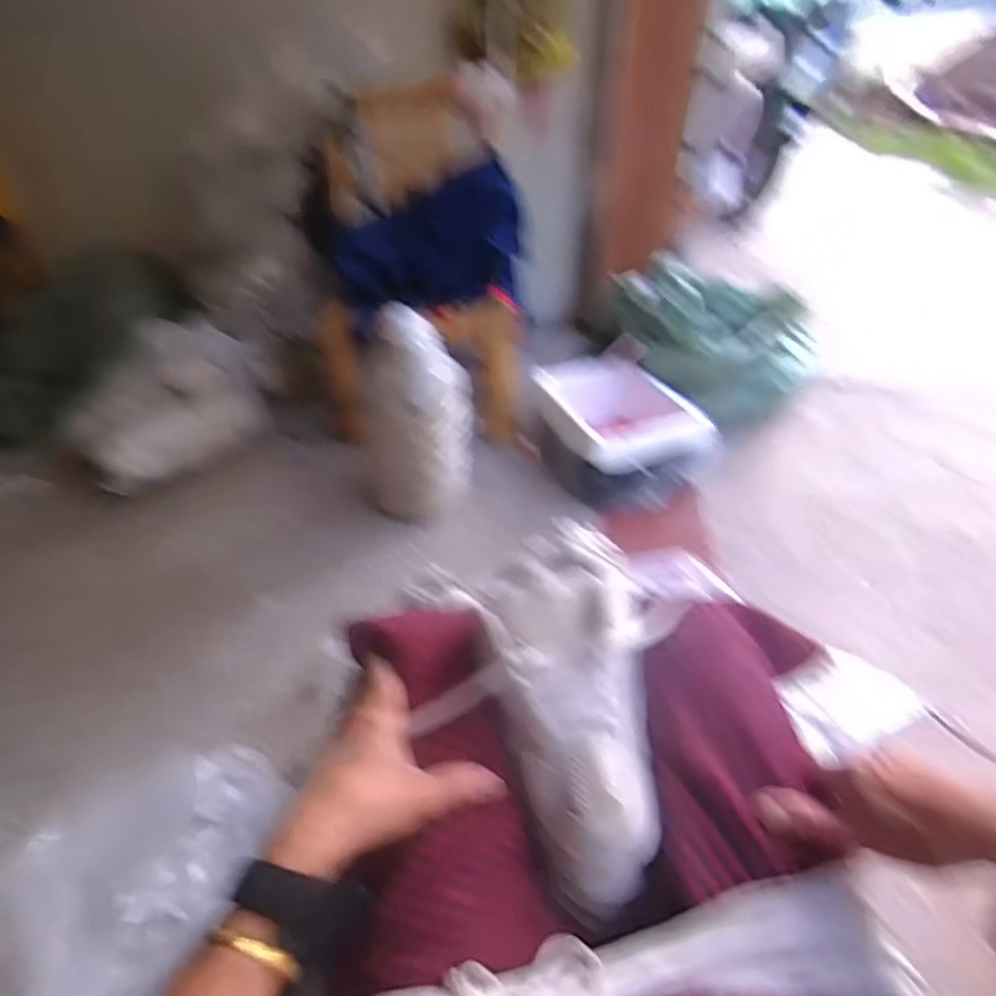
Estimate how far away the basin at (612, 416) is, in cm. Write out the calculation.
Opposite edges: (531, 371), (716, 442)
Real span: about 45.8 cm
Apparent span = sqrt((716 - 531)^2 + (442 - 371)^2) = 198 px
Focal length: about 610 px
Depth = focal length * real span / apparent span = 610 * 45.8 / 198 = 141.1 cm
